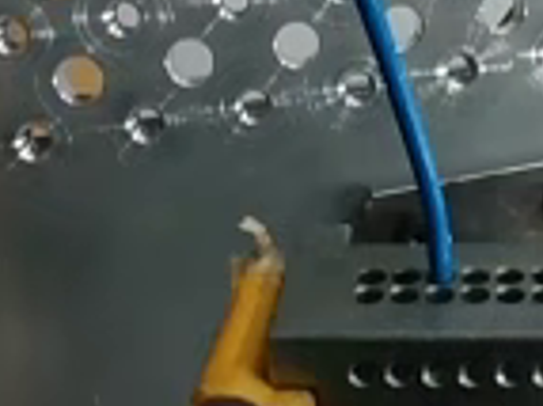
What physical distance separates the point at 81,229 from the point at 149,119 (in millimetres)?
24

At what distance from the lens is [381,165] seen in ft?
0.722

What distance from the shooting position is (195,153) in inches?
8.65

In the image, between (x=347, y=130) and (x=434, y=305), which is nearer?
(x=434, y=305)

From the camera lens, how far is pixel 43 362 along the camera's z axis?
0.229 m

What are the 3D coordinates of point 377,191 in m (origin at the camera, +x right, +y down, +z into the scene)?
(0.020, -0.002, 0.221)

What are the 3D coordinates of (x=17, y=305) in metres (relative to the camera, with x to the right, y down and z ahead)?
(-0.047, 0.019, 0.226)

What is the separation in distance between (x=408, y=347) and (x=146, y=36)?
0.402ft

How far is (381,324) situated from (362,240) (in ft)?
0.371

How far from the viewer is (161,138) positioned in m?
0.219

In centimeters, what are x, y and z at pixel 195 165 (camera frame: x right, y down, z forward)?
(-1.4, -0.7, 22.0)

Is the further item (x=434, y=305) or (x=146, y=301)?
(x=146, y=301)

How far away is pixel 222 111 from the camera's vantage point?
0.218 m

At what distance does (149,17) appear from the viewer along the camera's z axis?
21.4 cm

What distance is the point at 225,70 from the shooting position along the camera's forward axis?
0.216m

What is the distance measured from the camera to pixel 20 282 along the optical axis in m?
0.226

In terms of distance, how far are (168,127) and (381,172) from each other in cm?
4.1

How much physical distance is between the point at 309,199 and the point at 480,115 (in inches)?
1.45

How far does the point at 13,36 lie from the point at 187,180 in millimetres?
40

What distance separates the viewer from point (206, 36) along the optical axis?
0.705 ft
